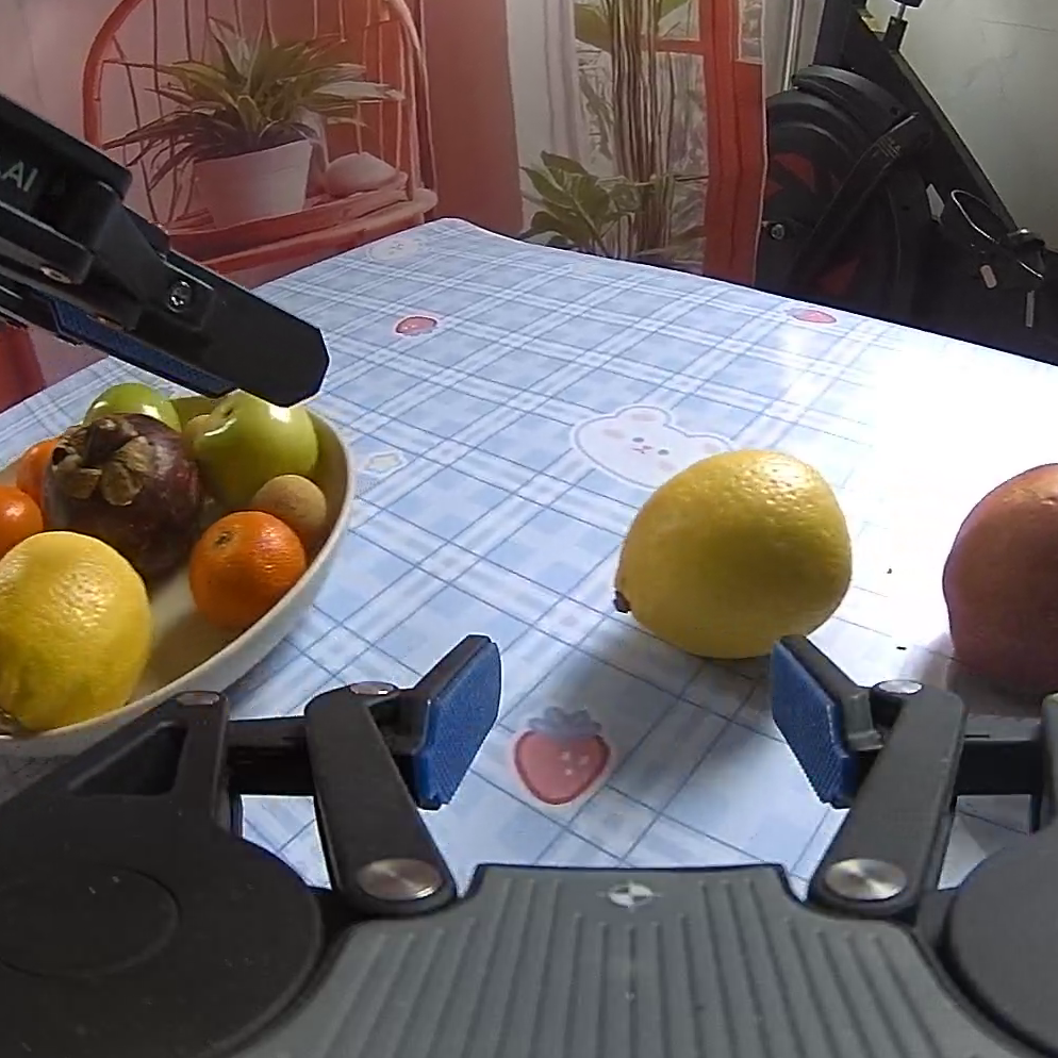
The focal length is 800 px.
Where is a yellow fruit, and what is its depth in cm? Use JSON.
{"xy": [733, 558], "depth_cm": 19.1}
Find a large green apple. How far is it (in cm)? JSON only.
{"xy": [249, 442], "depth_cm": 25.0}
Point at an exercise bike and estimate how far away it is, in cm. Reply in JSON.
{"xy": [881, 216], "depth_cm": 107.0}
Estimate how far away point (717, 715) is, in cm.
19.9
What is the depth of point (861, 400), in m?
0.343
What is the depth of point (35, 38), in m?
0.574
